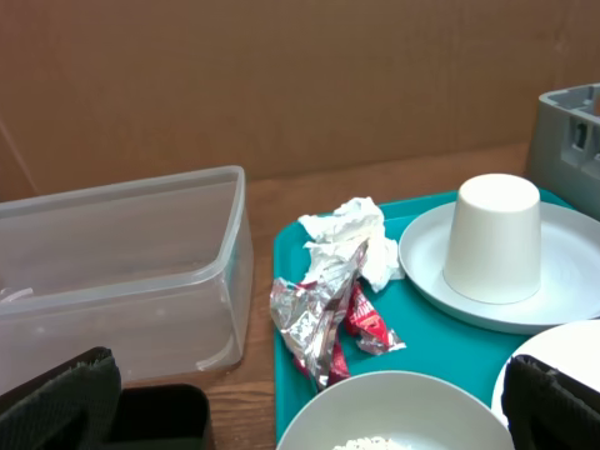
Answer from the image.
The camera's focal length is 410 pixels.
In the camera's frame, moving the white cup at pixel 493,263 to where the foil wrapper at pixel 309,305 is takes 5.5 in to the left, 1.1 in down and 0.5 in back.
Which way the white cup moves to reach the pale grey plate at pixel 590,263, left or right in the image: right.
